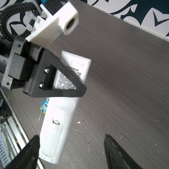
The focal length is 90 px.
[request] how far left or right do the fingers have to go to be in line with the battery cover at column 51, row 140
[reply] 3.3 cm left
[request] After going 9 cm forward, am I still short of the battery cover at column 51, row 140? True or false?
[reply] false
